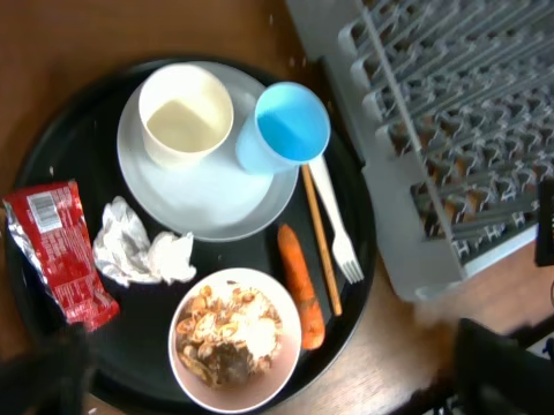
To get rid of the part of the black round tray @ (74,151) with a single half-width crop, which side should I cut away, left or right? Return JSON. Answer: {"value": "left"}
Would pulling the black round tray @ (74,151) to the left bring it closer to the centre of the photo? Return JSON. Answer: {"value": "no"}
